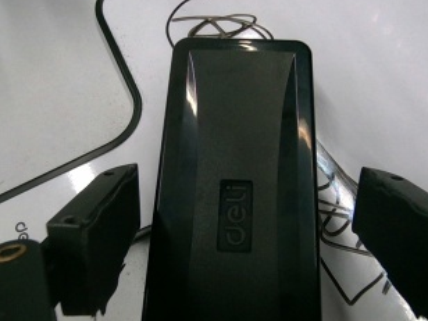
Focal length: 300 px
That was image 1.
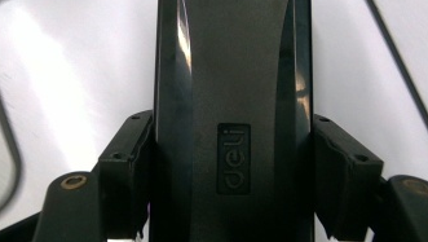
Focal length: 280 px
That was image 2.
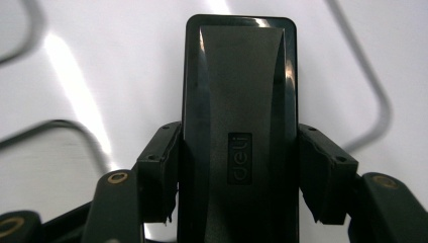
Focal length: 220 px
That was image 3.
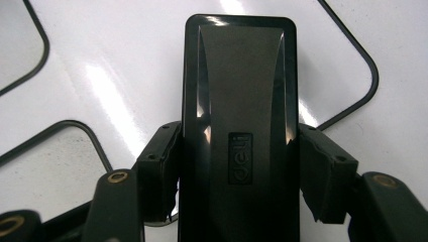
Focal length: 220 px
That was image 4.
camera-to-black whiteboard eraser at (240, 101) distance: 7.9 cm.
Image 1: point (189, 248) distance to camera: 8.7 cm.
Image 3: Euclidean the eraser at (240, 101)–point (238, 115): 0.5 cm.
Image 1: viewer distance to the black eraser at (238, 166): 9.3 cm.
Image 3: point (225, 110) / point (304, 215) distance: 7.9 cm.
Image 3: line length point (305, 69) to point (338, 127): 3.9 cm.
